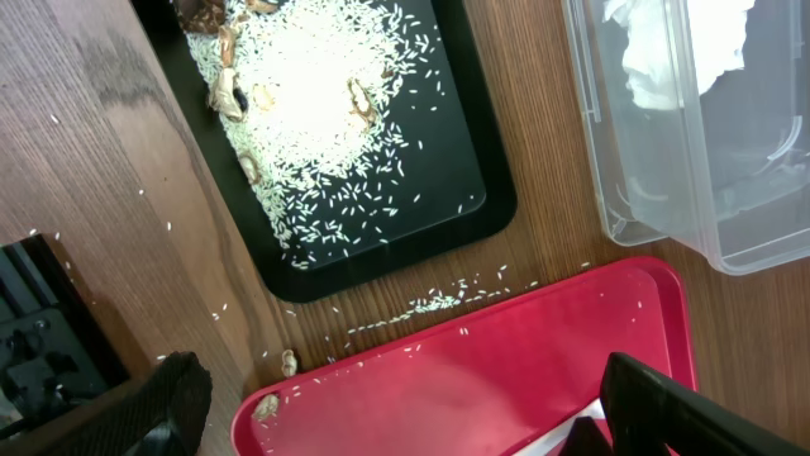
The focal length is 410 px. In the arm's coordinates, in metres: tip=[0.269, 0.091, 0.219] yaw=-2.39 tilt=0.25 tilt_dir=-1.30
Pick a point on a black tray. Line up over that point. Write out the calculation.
Black tray: pixel (457, 171)
Where the gripper would land: (370, 203)
Offset right in the image ≈ 0.067 m
Offset up in the image ≈ 0.023 m
Image right, in the arm's axes = (cos(yaw), sin(yaw)) = (cos(-2.39), sin(-2.39)) = (-0.731, -0.683)
Image up, in the arm's axes = (-sin(yaw), cos(yaw)) = (0.683, -0.731)
Move = offset right × image right + offset up × image up = 0.067 × (-0.731, -0.683) + 0.023 × (0.683, -0.731) = (-0.033, -0.063) m
New position = tip + move = (0.269, 0.091) + (-0.033, -0.063) = (0.236, 0.028) m
Distance to move = √((-0.033)² + (-0.063)²) = 0.071 m
Already lined up (within 0.02 m)? 0.071 ≥ 0.02, so no
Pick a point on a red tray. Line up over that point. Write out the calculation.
Red tray: pixel (462, 390)
Where the gripper would land: (370, 203)
Offset right in the image ≈ 0.082 m
Offset up in the image ≈ -0.175 m
Image right, in the arm's axes = (cos(yaw), sin(yaw)) = (cos(-2.39), sin(-2.39)) = (-0.731, -0.683)
Image up, in the arm's axes = (-sin(yaw), cos(yaw)) = (0.683, -0.731)
Move = offset right × image right + offset up × image up = 0.082 × (-0.731, -0.683) + (-0.175) × (0.683, -0.731) = (-0.179, 0.072) m
New position = tip + move = (0.269, 0.091) + (-0.179, 0.072) = (0.090, 0.163) m
Distance to move = √((-0.179)² + 0.072²) = 0.193 m
Already lined up (within 0.02 m)? 0.193 ≥ 0.02, so no
